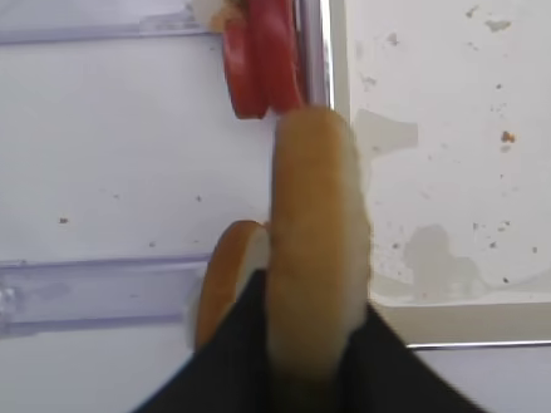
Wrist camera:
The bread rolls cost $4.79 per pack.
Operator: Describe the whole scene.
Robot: A blurry, golden-brown, bread-like item is held up close to the camera by a dark gripper. Behind it are white surfaces split by clear plastic edges, with red rounded items at the top and another bread-like piece lower down. The pale area on the right is dotted with crumbs and smudges.
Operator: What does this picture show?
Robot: A dark gripper holds a long, golden-brown, bread-like item above a white surface with clear dividers, with red items and another bread-like piece nearby.
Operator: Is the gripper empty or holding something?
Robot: The gripper is holding a bread-like item.
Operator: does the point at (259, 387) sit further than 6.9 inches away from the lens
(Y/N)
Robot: N
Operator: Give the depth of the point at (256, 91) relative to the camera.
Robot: 8.9 inches
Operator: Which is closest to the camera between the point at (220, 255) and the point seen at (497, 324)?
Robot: the point at (220, 255)
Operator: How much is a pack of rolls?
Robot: $4.79 per pack
